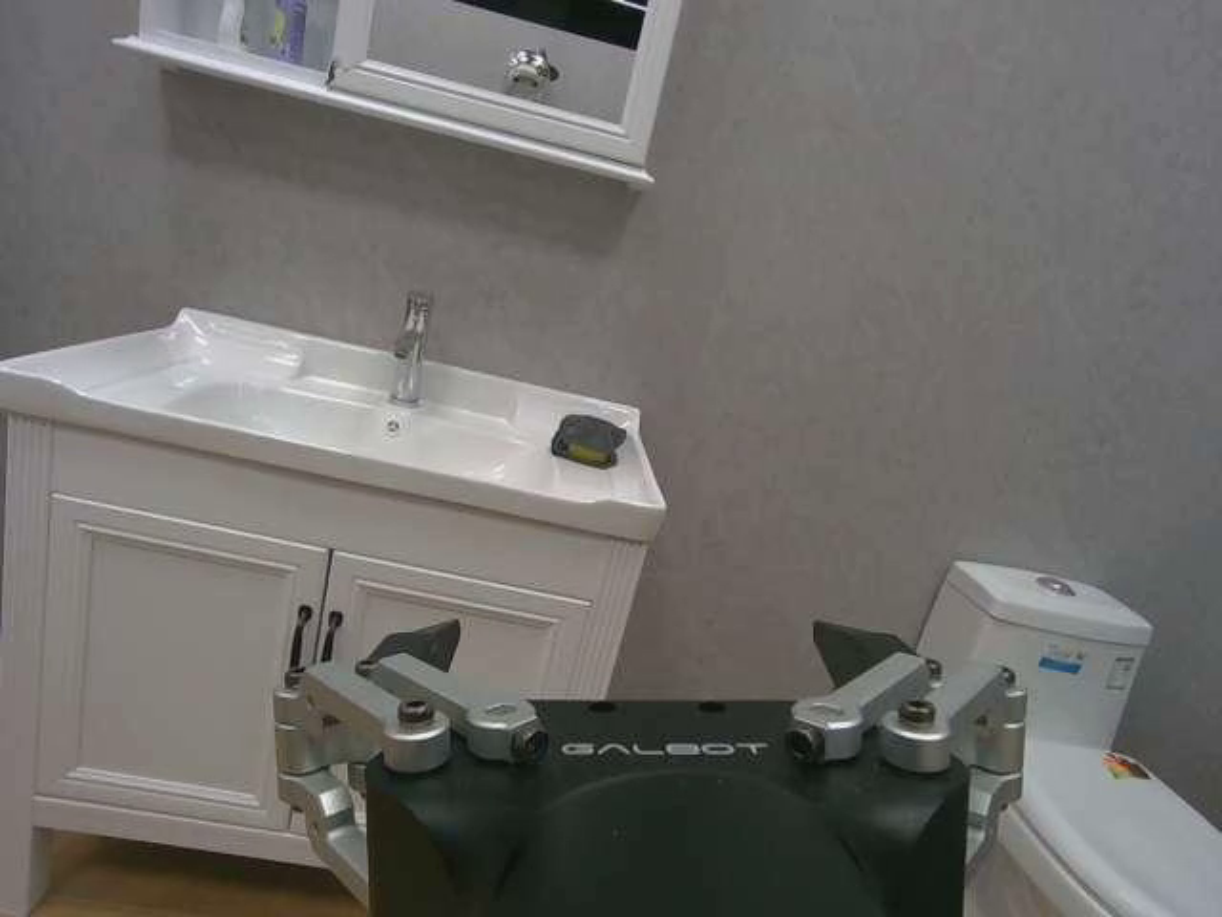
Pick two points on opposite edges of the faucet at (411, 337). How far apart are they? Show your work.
Real size ≈ 18.3 cm
Endpoints: (404, 403), (417, 291)
Apparent size = √((417 − 404)² + (403 − 291)²) = 113 px
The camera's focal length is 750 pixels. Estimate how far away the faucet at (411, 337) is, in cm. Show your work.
Depth = focal length × real size / apparent size = 750 × 18.3 / 113 = 121.5 cm
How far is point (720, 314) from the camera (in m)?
1.26
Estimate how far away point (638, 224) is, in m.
1.22
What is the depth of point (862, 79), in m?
1.16
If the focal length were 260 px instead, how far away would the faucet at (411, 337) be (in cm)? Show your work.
Depth = focal length × real size / apparent size = 260 × 18.3 / 113 = 42.1 cm
